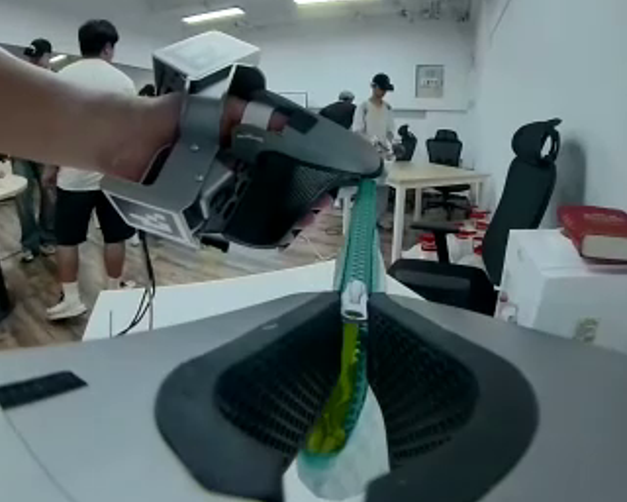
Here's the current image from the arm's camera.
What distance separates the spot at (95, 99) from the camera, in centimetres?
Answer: 16.8 centimetres
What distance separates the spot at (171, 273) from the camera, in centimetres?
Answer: 256.7 centimetres
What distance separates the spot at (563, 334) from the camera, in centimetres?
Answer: 51.7 centimetres
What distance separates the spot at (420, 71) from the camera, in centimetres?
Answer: 403.1 centimetres
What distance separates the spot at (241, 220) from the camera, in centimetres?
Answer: 22.8 centimetres
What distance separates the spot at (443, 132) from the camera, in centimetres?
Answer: 369.3 centimetres
